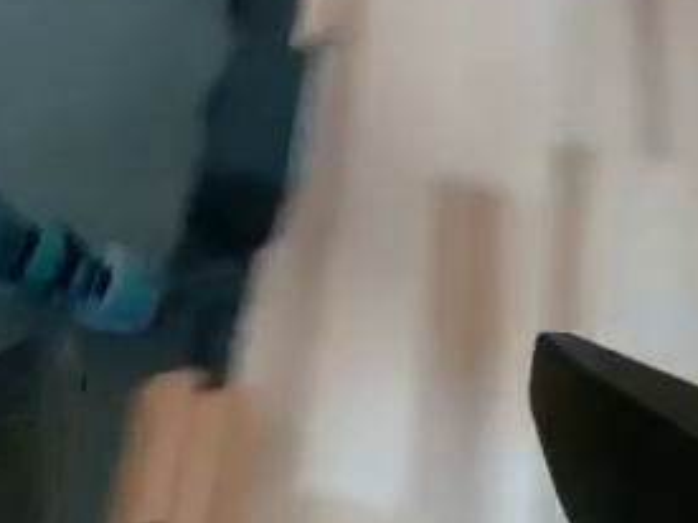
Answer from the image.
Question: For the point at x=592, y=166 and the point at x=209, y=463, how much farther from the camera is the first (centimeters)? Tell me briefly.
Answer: 9.1 centimetres, approximately.

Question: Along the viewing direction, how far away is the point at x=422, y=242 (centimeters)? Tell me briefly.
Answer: Estimated at 27.2 centimetres.

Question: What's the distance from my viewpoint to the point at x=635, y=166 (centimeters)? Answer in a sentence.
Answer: The point at x=635, y=166 sits about 30.9 centimetres away.

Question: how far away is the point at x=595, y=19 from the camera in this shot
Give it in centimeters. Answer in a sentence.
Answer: That's 32.6 centimetres.

